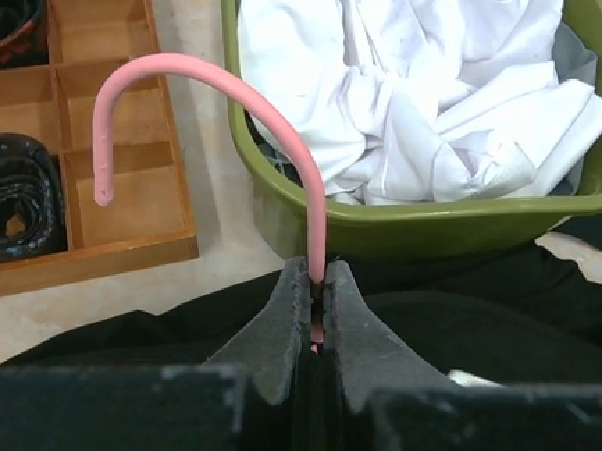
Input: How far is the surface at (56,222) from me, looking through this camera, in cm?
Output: 38.7 cm
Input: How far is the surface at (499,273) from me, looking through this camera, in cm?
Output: 41.0 cm
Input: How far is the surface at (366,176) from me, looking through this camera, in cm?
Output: 37.3 cm
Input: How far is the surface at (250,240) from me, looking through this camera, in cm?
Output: 46.4 cm
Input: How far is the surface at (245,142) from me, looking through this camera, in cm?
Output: 30.4 cm
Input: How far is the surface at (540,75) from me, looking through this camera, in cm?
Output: 36.2 cm
